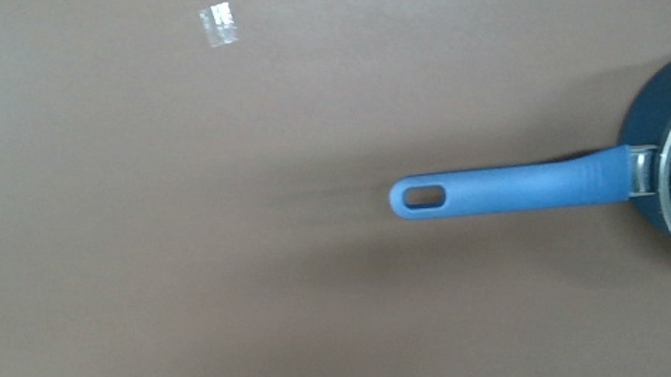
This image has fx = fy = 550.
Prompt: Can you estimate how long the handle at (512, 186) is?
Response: 17.6 cm.

